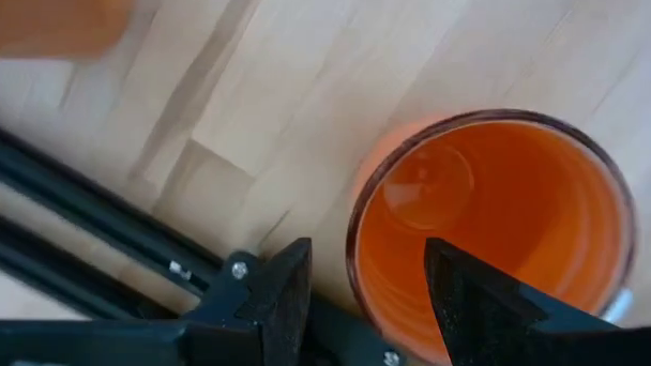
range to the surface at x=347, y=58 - 7.6in
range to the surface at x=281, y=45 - 7.7in
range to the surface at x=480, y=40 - 7.4in
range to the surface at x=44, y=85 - 8.2in
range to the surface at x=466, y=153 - 7.6in
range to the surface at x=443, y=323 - 3.5in
